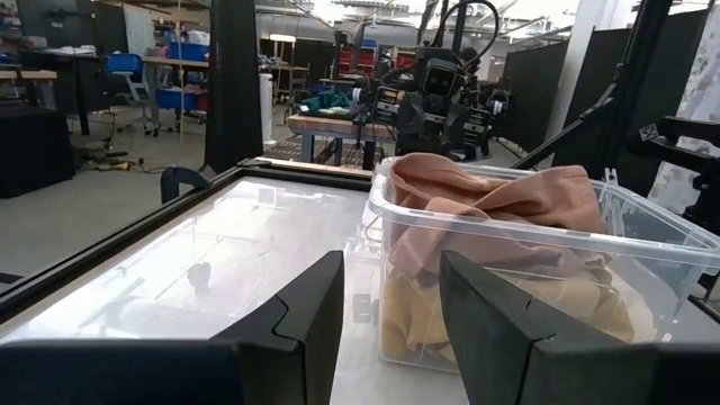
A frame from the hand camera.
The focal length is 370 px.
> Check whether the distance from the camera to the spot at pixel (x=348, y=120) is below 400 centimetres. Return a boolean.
true
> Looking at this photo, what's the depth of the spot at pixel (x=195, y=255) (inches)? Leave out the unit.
18.5
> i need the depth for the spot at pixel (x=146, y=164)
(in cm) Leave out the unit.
373.5
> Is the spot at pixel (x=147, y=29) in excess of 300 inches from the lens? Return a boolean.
false
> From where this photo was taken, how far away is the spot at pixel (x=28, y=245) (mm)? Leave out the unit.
2139
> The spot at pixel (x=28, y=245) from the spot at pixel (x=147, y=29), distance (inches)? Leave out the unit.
141.4
